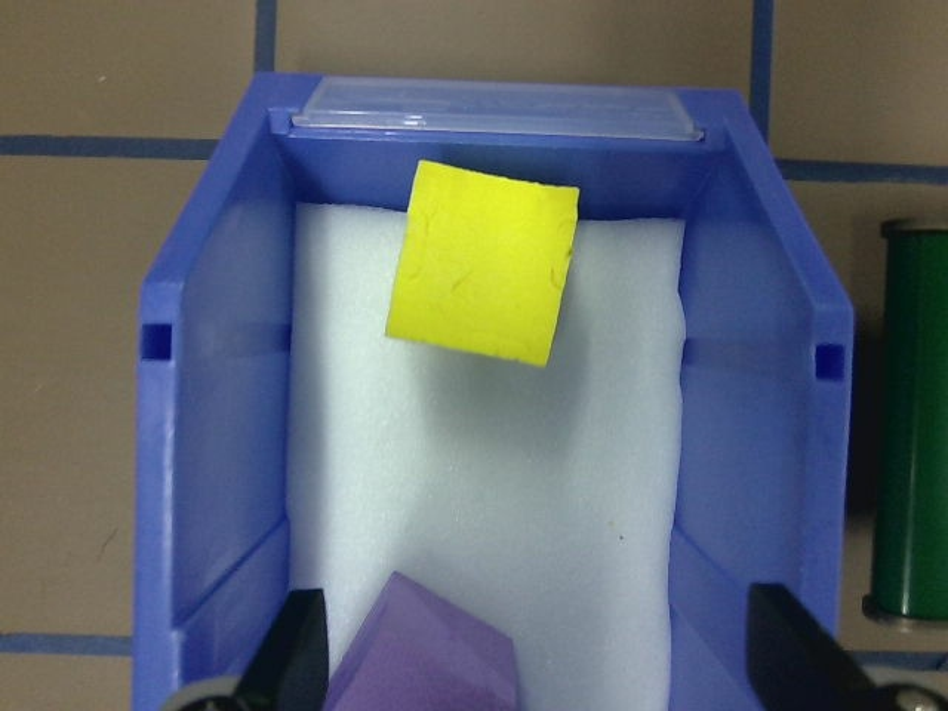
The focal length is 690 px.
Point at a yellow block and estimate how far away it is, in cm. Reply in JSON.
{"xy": [489, 237], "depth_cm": 23.6}
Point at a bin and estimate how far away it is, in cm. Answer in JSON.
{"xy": [768, 311], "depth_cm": 22.1}
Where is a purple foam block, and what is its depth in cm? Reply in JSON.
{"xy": [419, 655], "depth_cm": 24.1}
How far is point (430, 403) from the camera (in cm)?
29.7
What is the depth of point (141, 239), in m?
0.325
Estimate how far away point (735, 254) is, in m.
0.247
